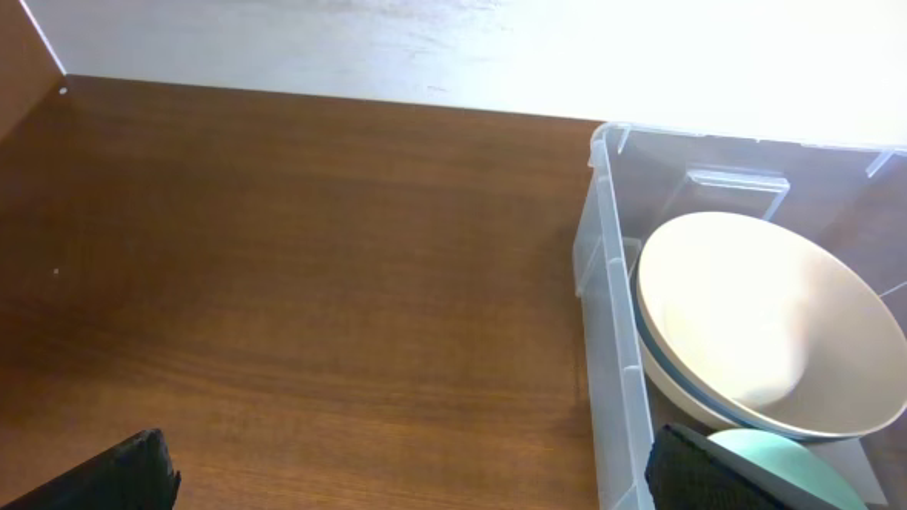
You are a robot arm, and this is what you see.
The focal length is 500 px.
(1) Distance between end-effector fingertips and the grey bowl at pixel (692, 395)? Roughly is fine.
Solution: The grey bowl at pixel (692, 395) sits 13 inches from the gripper's fingertips.
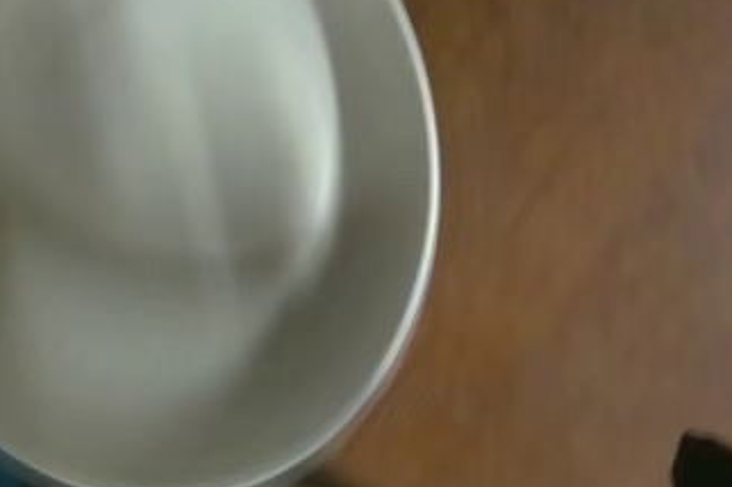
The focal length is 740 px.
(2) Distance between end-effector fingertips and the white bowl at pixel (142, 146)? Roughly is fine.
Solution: The white bowl at pixel (142, 146) sits 7 inches from the gripper's fingertips.
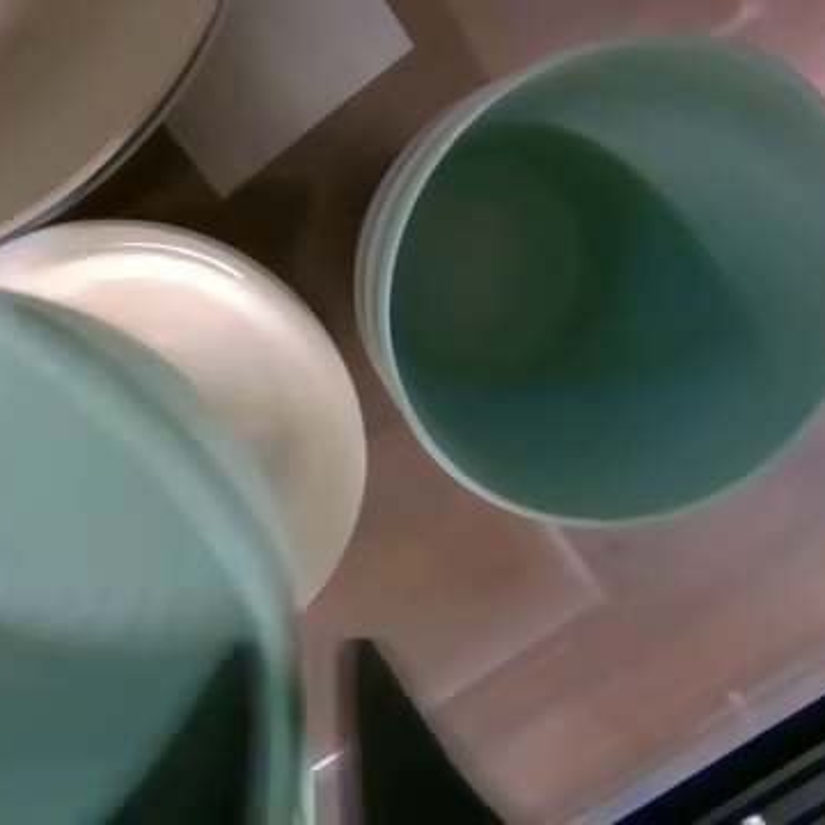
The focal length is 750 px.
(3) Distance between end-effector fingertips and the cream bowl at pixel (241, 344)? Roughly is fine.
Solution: The cream bowl at pixel (241, 344) sits 5 inches from the gripper's fingertips.
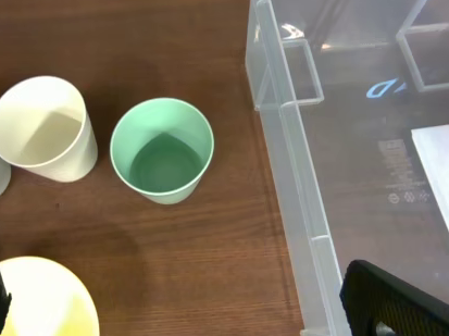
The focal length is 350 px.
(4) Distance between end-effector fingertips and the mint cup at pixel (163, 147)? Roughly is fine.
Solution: The mint cup at pixel (163, 147) sits 10 inches from the gripper's fingertips.
